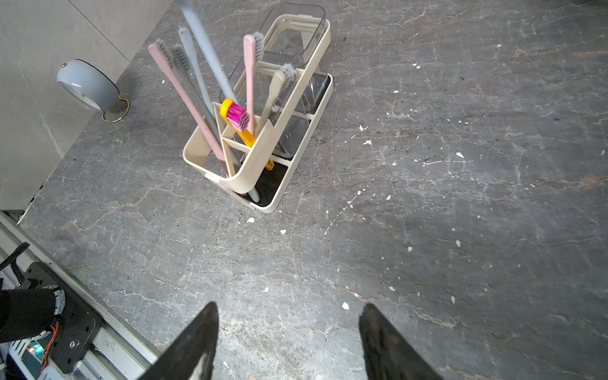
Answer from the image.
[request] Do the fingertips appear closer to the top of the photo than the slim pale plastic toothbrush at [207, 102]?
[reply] Nope.
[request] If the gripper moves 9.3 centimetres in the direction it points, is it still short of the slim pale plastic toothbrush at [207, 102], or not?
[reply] yep
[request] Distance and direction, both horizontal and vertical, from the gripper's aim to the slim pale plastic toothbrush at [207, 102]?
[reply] Needs 9.5 centimetres to the left and 6.4 centimetres up to point at the slim pale plastic toothbrush at [207, 102].
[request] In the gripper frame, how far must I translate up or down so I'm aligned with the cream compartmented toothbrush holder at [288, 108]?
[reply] Should be 5.7 centimetres up.
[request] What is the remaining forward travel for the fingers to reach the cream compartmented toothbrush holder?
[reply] Roughly 19.6 centimetres.
